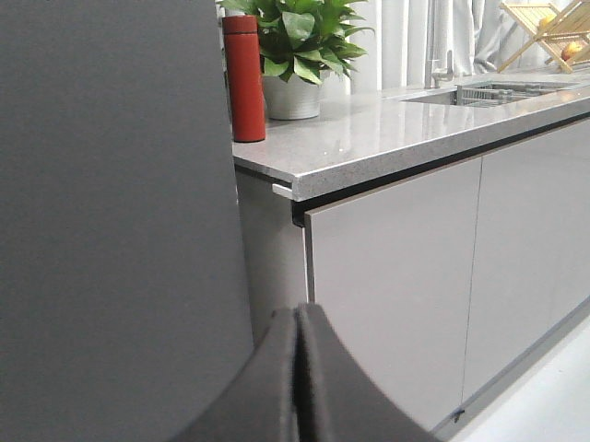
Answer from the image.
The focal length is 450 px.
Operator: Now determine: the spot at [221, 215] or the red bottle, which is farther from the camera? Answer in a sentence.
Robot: Measured from the camera, the farther of the spot at [221, 215] and the red bottle is the red bottle.
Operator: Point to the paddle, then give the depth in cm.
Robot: I don't see any paddle in this image.
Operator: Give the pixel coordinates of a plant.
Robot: [295, 38]
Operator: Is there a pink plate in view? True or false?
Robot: false
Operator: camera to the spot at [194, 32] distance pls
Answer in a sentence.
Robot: The estimated depth of the spot at [194, 32] from the camera is 50.6 centimetres.
